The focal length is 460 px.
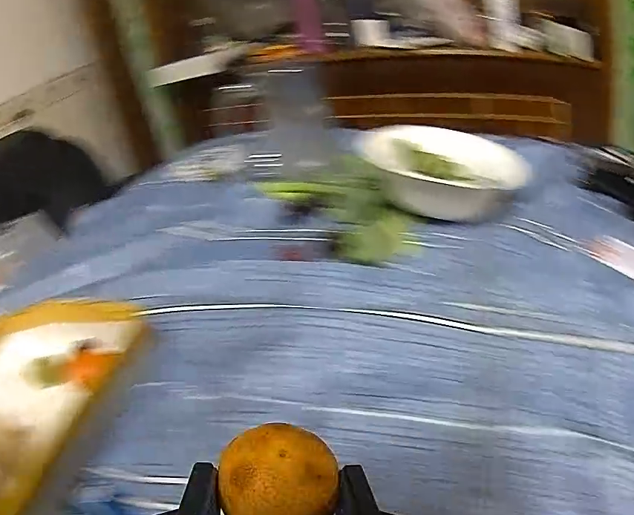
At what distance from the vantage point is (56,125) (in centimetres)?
143.2

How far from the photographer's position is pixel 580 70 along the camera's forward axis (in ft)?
2.916

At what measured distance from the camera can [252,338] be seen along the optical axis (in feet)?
0.988

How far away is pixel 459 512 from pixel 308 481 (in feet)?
0.421

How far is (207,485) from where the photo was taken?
0.095m

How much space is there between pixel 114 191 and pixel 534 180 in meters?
1.254

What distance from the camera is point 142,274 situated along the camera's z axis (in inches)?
15.64

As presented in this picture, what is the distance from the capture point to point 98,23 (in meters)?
1.294

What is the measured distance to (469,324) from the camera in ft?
0.942

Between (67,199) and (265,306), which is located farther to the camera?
(67,199)

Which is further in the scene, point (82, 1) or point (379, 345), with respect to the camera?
point (82, 1)

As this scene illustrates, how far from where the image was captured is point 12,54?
4.047 feet

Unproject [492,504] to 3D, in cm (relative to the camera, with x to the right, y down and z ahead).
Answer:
(8.8, 11.3, 18.3)

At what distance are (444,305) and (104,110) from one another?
1.740 meters

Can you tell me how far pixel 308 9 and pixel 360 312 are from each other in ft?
3.373

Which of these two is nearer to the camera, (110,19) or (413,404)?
(413,404)

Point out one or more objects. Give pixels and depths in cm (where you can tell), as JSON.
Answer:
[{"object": "dull orange citrus fruit", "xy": [278, 484], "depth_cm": 9.6}, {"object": "blue checked cloth", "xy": [503, 403], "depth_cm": 23.6}, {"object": "tray", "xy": [72, 312], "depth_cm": 32.1}, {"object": "white bowl", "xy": [451, 180]}]

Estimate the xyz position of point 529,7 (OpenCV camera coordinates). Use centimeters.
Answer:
(55.2, -68.0, 96.6)
